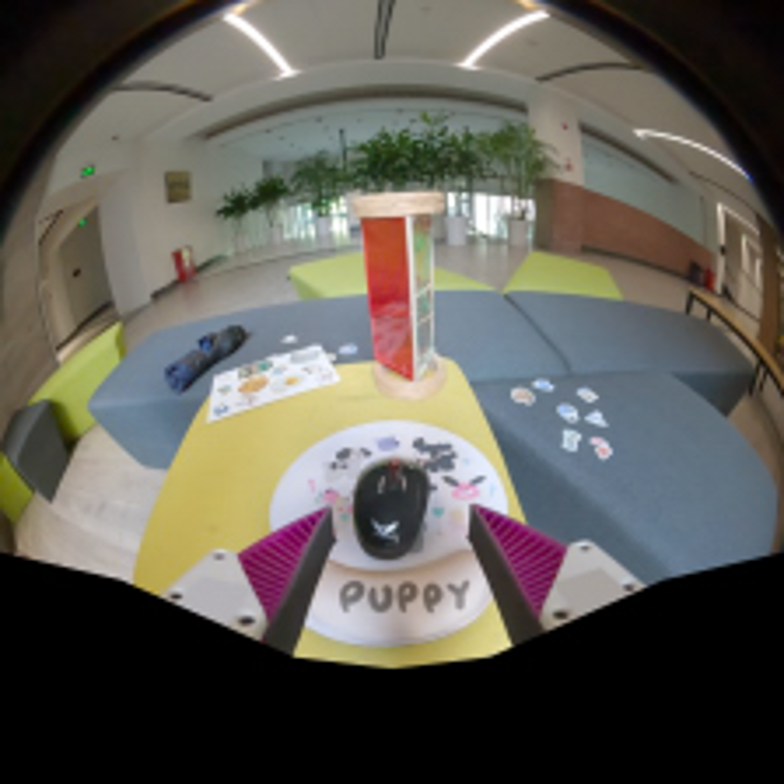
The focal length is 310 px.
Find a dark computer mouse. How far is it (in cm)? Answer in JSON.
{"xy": [390, 495], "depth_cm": 23.1}
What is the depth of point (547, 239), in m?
3.75
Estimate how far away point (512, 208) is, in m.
3.65
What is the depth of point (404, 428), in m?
0.35
